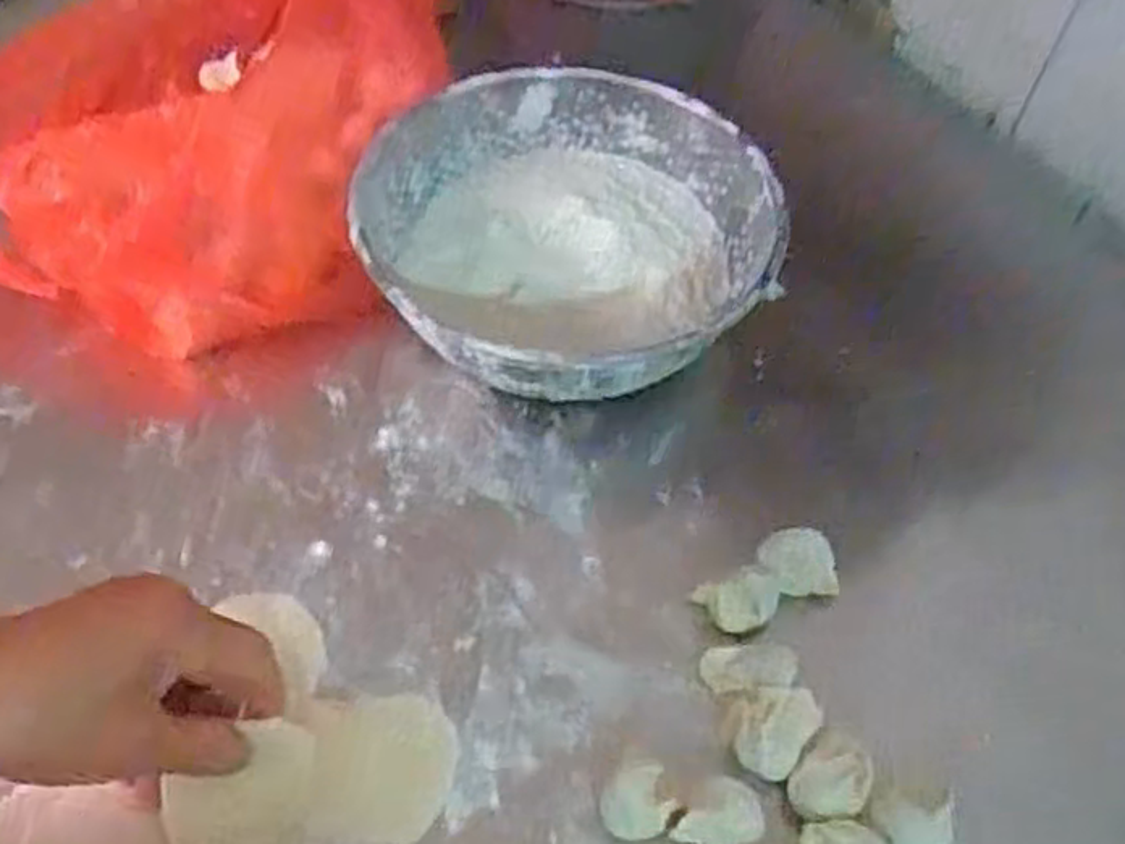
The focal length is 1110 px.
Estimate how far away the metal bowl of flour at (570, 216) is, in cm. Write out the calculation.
Endpoints: (346, 221), (790, 221)
True size ≈ 24.4 cm
Size in the image = 790 - 346 = 444 px
Depth = focal length × true size / size in the image = 1110 × 24.4 / 444 = 61.0 cm
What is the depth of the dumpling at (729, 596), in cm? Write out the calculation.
Endpoints: (707, 616), (779, 585)
True size ≈ 3.7 cm
Size in the image = √((779 - 707)² + (616 - 585)²) = 78 px
Depth = focal length × true size / size in the image = 1110 × 3.7 / 78 = 52.7 cm
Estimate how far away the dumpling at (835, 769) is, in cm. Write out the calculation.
Endpoints: (830, 729), (830, 819)
True size ≈ 3.8 cm
Size in the image = 819 - 729 = 90 px
Depth = focal length × true size / size in the image = 1110 × 3.8 / 90 = 46.9 cm
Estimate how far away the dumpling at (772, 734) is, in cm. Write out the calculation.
Endpoints: (778, 687), (778, 782)
True size ≈ 4.1 cm
Size in the image = 782 - 687 = 95 px
Depth = focal length × true size / size in the image = 1110 × 4.1 / 95 = 47.9 cm
